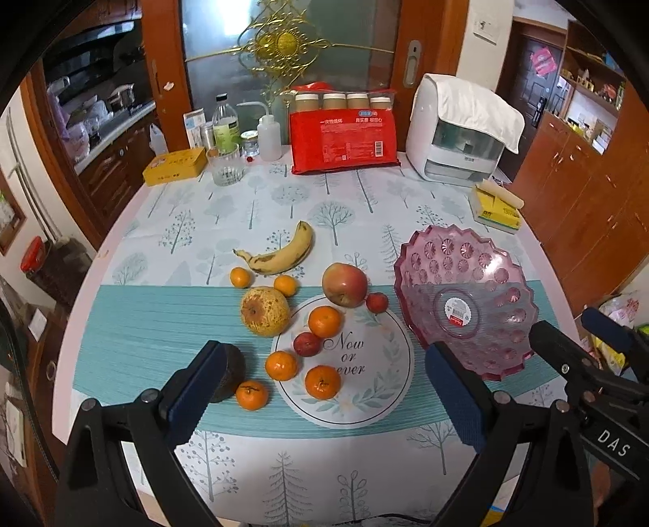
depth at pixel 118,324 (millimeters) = 331
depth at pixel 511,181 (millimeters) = 2171
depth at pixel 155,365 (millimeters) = 303
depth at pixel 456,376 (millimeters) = 81
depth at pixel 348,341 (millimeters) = 350
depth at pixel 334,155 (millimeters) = 555
